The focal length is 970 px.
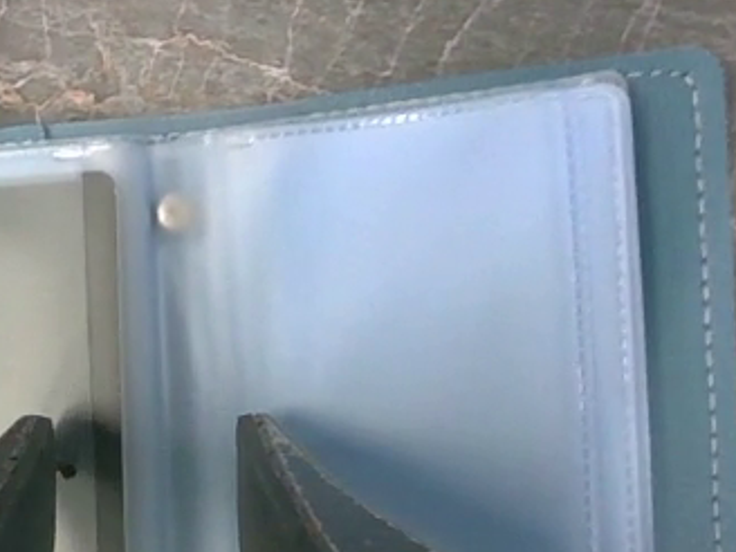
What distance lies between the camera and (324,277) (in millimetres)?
150

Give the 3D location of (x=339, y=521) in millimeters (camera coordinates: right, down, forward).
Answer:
(-3, 25, 99)

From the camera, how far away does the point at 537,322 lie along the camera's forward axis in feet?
0.487

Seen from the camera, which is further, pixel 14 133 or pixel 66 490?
pixel 14 133

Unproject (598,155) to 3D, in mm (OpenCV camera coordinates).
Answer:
(32, -17, 152)

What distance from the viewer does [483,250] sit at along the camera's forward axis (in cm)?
15.0

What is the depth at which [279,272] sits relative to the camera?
15.0cm

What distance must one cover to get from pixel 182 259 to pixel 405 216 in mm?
35

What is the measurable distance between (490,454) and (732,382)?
0.034 metres

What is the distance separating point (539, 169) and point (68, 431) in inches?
3.20

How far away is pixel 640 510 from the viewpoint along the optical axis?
0.146 metres

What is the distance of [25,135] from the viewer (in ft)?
0.536

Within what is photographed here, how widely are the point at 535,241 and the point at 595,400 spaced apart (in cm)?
2.4

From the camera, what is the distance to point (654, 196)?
151 millimetres

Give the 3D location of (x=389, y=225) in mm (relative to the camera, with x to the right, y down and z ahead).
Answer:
(2, -8, 151)

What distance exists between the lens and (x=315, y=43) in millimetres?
159

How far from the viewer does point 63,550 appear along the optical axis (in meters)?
0.142
